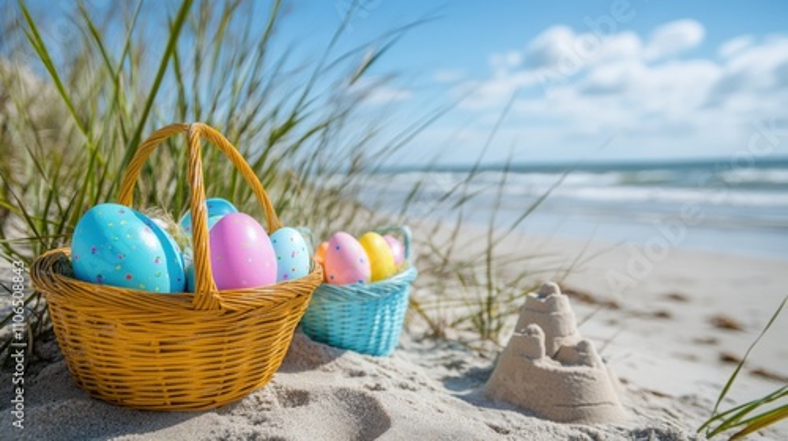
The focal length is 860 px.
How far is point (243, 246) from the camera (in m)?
0.612
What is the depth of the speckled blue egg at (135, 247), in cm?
58.0
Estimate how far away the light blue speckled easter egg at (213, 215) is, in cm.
69.0
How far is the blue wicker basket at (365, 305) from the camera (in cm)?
73.1
